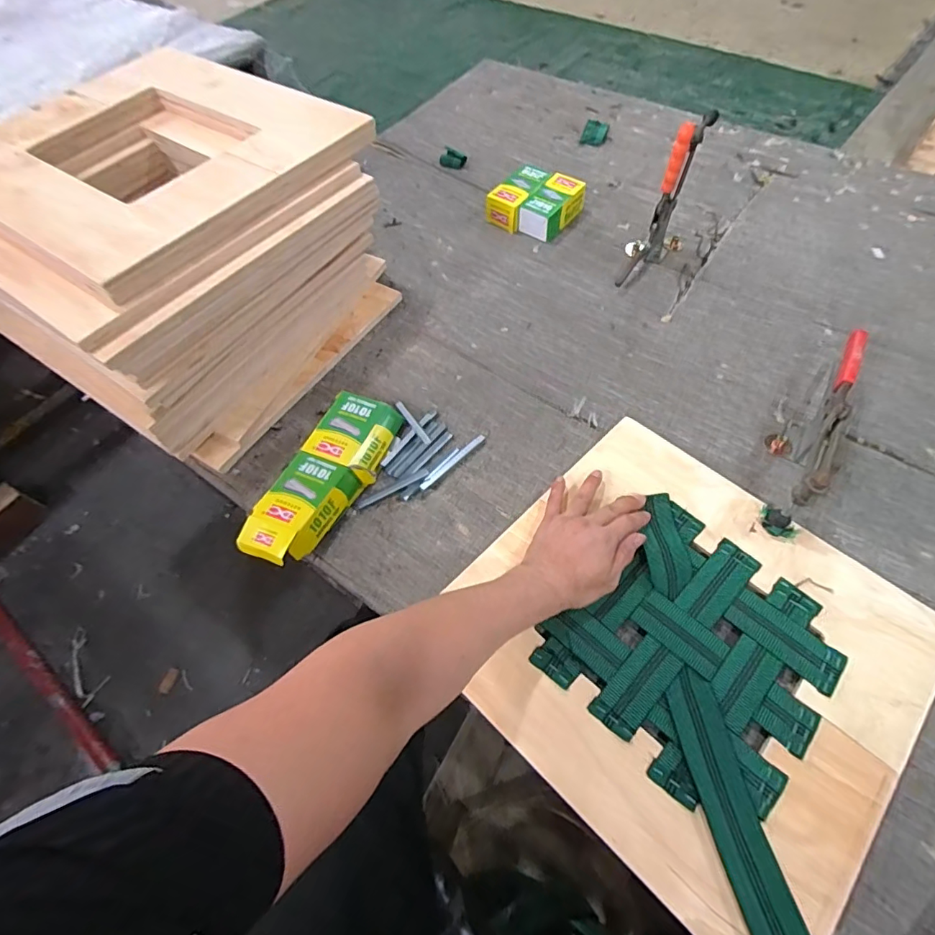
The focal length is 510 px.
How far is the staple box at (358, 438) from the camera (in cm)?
69.7
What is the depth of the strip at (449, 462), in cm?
68.6
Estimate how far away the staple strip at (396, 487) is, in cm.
66.2
